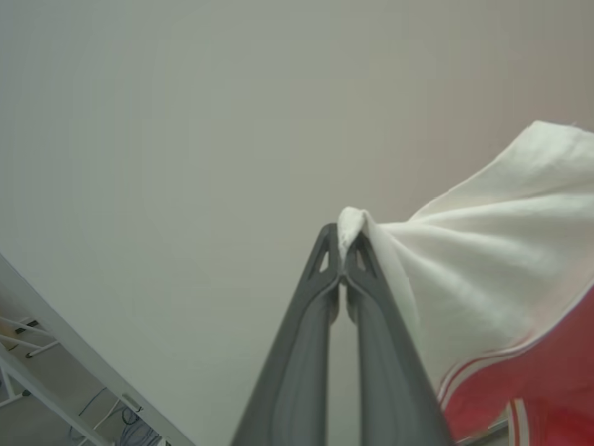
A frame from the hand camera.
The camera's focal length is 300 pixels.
Going by depth from the camera, is the spot at (x=500, y=202) the nearer one relative to the spot at (x=83, y=98)? Reply YES or NO. YES
Going by depth from the camera, is the spot at (x=245, y=93) the nearer one relative to the spot at (x=84, y=194)? Reply YES or NO. YES
Going by depth from the camera, is the spot at (x=352, y=78) the nearer one relative to the spot at (x=383, y=394)? Reply YES or NO. NO
Taking depth into account, what's the distance between the spot at (x=383, y=394) and the spot at (x=83, y=98) in m? 0.323 m
Estimate the camera's range to the spot at (x=107, y=262). Use m. 0.336 m
What is the true 3D distance from the spot at (x=84, y=194) to the spot at (x=245, y=93) in m? 0.183 m
